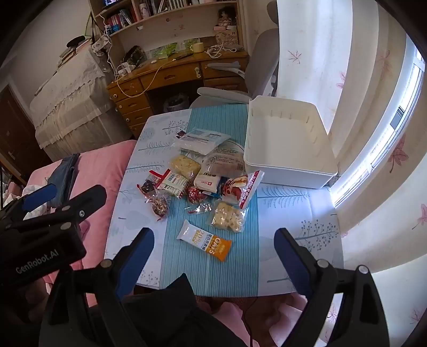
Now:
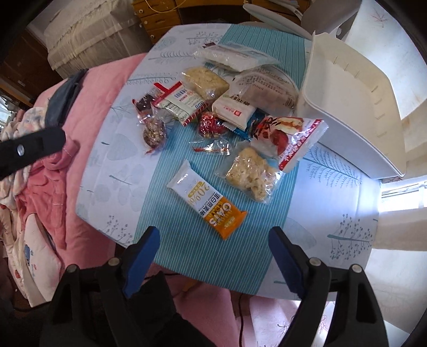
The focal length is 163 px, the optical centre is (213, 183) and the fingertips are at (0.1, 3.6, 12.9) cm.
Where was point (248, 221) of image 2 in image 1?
[234, 246]
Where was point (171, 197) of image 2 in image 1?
[181, 244]
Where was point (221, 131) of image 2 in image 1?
[203, 197]
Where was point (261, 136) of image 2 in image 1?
[226, 193]
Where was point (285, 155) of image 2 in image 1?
[241, 199]
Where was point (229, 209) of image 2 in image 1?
[219, 241]
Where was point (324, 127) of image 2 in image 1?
[262, 174]
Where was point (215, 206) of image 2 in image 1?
[211, 242]
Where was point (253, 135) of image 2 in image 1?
[222, 194]
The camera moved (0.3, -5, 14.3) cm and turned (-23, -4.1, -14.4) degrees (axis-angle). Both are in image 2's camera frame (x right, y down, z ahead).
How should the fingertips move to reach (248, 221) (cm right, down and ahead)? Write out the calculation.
In image 1: (234, 246)
Lens distortion: too large to triangulate
Estimated depth ~ 23.9 cm
Right of the camera = (x - centre x) * depth / focal length = (248 - 213) * 23.9 / 163 = 5.1 cm
Down from the camera = (y - centre y) * depth / focal length = (221 - 183) * 23.9 / 163 = 5.6 cm
From the fingertips = (right, down, depth) - fingertips = (5.1, 5.6, 23.9) - (0.1, 3.6, 12.9) = (5.0, 2.0, 11.0) cm
Between the fingers? no
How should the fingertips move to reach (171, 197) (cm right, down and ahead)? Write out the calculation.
In image 1: (181, 244)
Lens distortion: too large to triangulate
Estimated depth ~ 25.9 cm
Right of the camera = (x - centre x) * depth / focal length = (171 - 213) * 25.9 / 163 = -6.7 cm
Down from the camera = (y - centre y) * depth / focal length = (197 - 183) * 25.9 / 163 = 2.2 cm
From the fingertips = (right, down, depth) - fingertips = (-6.7, 2.2, 25.9) - (0.1, 3.6, 12.9) = (-6.8, -1.4, 13.0) cm
Between the fingers? no
